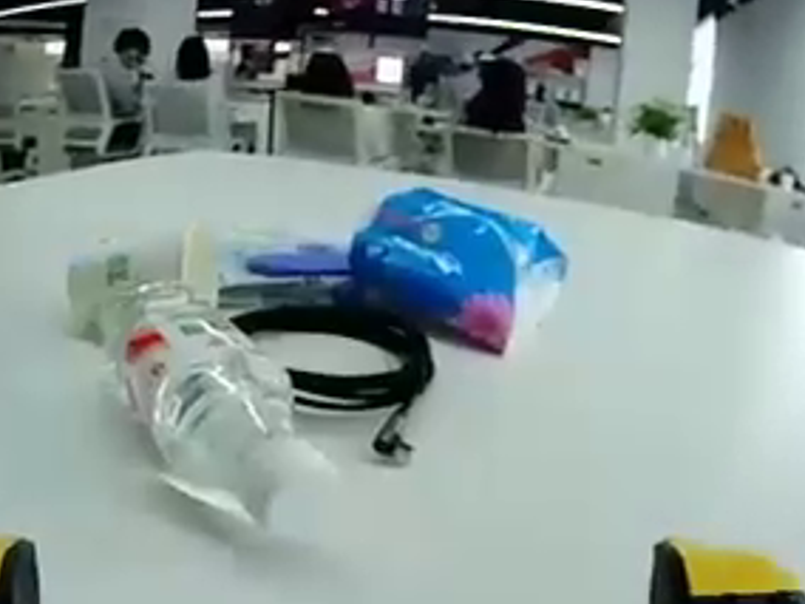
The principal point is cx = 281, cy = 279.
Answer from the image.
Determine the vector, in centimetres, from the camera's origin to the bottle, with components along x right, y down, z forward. (-4.8, 4.5, 22.4)
